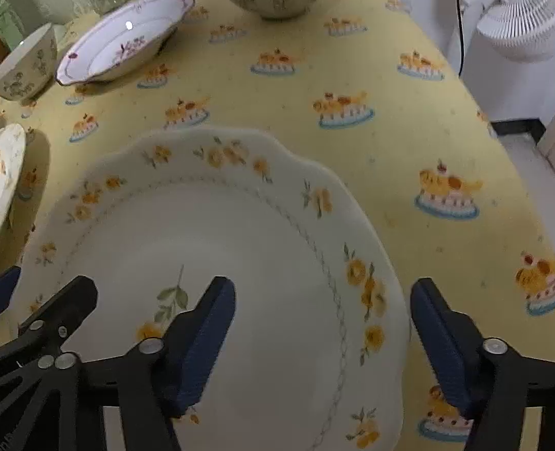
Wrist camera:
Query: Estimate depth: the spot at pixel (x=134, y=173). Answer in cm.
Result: approx. 17.1 cm
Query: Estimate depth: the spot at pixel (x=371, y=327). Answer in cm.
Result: approx. 11.1 cm
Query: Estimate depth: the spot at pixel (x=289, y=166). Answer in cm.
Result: approx. 14.4 cm
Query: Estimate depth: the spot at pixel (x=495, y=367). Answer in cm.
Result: approx. 5.9 cm
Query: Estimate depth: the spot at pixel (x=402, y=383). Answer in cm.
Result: approx. 12.2 cm
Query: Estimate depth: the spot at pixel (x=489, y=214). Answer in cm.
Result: approx. 14.7 cm
